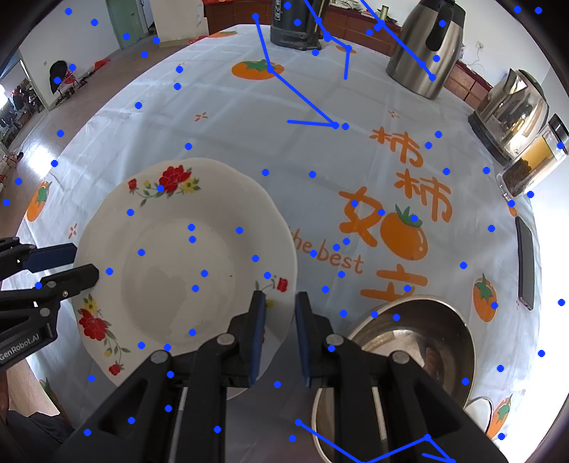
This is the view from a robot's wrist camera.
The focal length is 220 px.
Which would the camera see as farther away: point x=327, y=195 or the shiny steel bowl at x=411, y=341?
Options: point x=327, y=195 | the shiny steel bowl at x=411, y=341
point x=327, y=195

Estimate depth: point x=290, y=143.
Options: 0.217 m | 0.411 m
0.217 m

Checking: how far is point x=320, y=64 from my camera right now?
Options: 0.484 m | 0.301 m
0.301 m

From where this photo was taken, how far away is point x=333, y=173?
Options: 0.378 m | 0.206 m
0.206 m

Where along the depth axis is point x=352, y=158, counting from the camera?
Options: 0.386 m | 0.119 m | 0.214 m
0.214 m

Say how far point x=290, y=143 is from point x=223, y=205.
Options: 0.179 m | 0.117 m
0.117 m

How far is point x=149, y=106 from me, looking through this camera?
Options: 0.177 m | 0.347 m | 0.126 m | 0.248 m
0.248 m

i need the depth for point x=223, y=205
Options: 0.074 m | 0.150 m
0.150 m

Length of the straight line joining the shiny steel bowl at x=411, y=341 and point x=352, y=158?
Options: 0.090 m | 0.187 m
0.187 m

